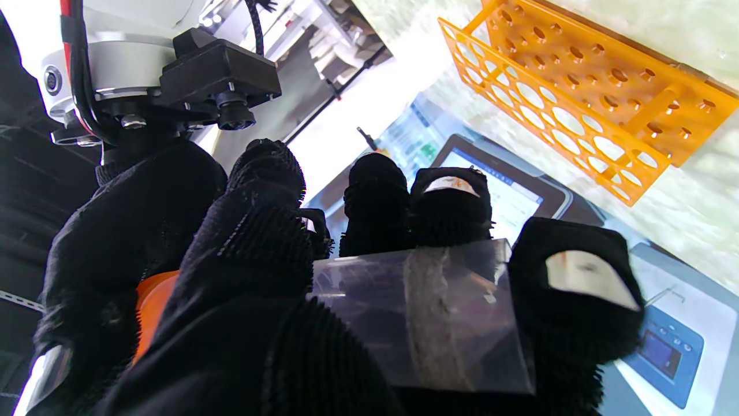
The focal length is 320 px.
distance camera point [507, 133]
[A] 27.4 cm [B] 57.7 cm [C] 6.2 cm [D] 13.0 cm
Answer: B
distance camera point [467, 140]
[A] 90.7 cm [B] 56.9 cm
Answer: A
distance camera point [515, 74]
[A] 41.4 cm [B] 25.5 cm
Answer: B
distance camera point [85, 115]
[A] 13.6 cm [B] 7.2 cm [C] 3.9 cm
Answer: A
distance camera point [10, 119]
[A] 253.2 cm [B] 72.8 cm [C] 472.2 cm [D] 135.7 cm
Answer: A
distance camera point [342, 140]
[A] 220.5 cm [B] 127.9 cm
Answer: B
